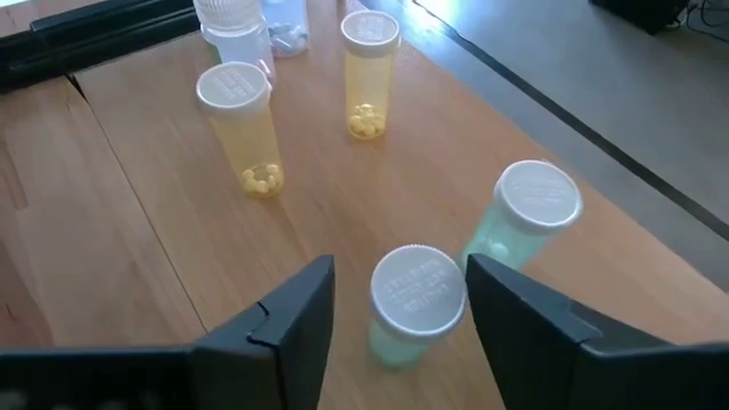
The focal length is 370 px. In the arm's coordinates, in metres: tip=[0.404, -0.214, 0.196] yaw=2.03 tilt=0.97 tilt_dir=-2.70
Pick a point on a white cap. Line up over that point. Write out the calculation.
White cap: at (418, 280)
Where the gripper would land: (407, 267)
Offset right in the picture: about 0.001 m
Offset up in the picture: about -0.007 m
Picture right, in the arm's axes = (cos(yaw), sin(yaw)) = (cos(2.03), sin(2.03)) = (-0.443, 0.896)
Picture up, in the arm's axes = (-sin(yaw), cos(yaw)) = (-0.896, -0.443)
Move = offset right * picture right + offset up * picture up = 0.001 * (-0.443, 0.896) + (-0.007) * (-0.896, -0.443) = (0.006, 0.004) m
Goal = tip + move = (0.404, -0.214) + (0.006, 0.004) = (0.410, -0.210) m
Length of the move = sqrt(0.006^2 + 0.004^2) = 0.007 m
Lined up before moving (within 0.02 m)? 0.007 < 0.02, so yes
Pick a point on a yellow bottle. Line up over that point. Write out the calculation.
Yellow bottle: at (234, 87)
Where the gripper would land: (407, 267)
Offset right in the picture: about -0.065 m
Offset up in the picture: about 0.070 m
Picture right, in the arm's axes = (cos(yaw), sin(yaw)) = (cos(2.03), sin(2.03)) = (-0.443, 0.896)
Picture up, in the arm's axes = (-sin(yaw), cos(yaw)) = (-0.896, -0.443)
Move = offset right * picture right + offset up * picture up = -0.065 * (-0.443, 0.896) + 0.070 * (-0.896, -0.443) = (-0.034, -0.089) m
Goal = tip + move = (0.404, -0.214) + (-0.034, -0.089) = (0.370, -0.303) m
Length of the move = sqrt((-0.034)^2 + (-0.089)^2) = 0.095 m
Lined up before moving (within 0.02 m)? 0.095 >= 0.02, so no
